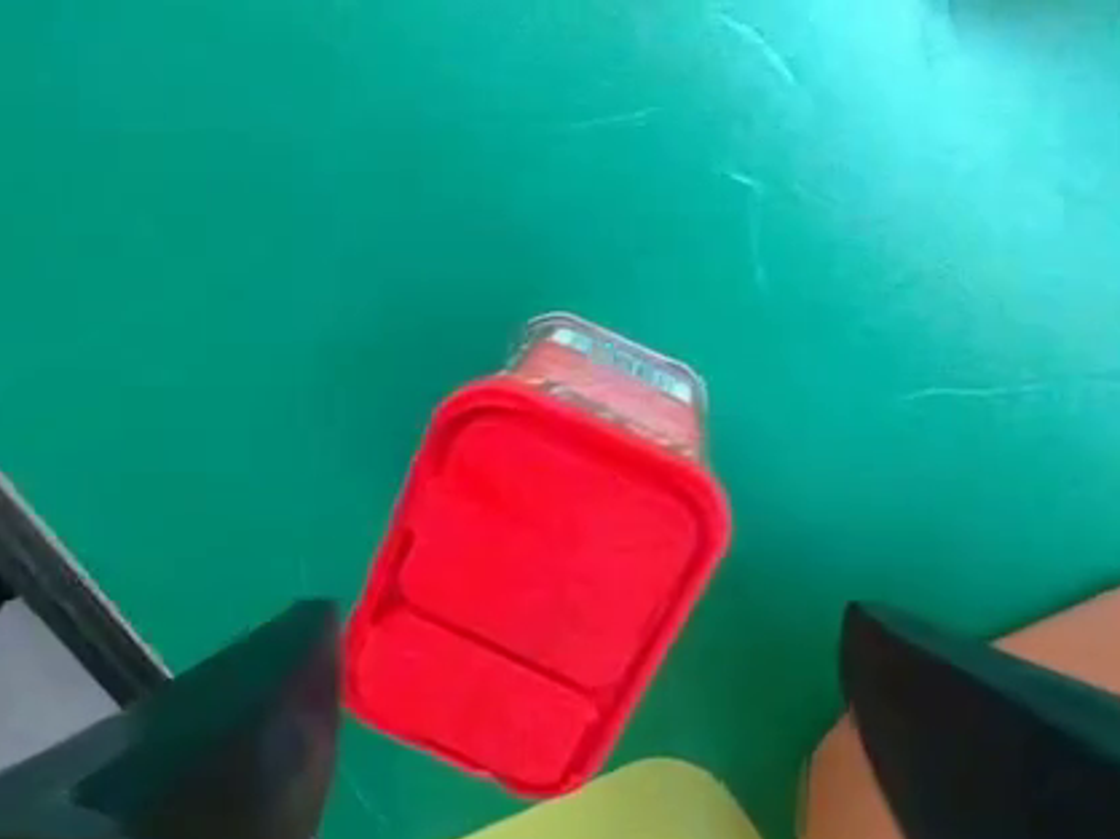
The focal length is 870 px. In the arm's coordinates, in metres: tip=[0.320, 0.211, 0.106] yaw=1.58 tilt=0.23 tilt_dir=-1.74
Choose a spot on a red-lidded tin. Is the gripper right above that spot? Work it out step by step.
Red-lidded tin: pixel (539, 580)
Where the gripper would land: (620, 565)
Offset right in the image ≈ -0.012 m
Offset up in the image ≈ -0.004 m
Image right, in the arm's axes = (cos(yaw), sin(yaw)) = (cos(1.58), sin(1.58)) = (-0.009, 1.000)
Image up, in the arm's axes = (-sin(yaw), cos(yaw)) = (-1.000, -0.009)
Move = offset right * image right + offset up * image up = -0.012 * (-0.009, 1.000) + (-0.004) * (-1.000, -0.009) = (0.004, -0.012) m
New position = tip + move = (0.320, 0.211) + (0.004, -0.012) = (0.324, 0.199) m
Distance to move = sqrt(0.004^2 + (-0.012)^2) = 0.013 m
Lined up (within 0.02 m)? 0.013 < 0.02, so yes
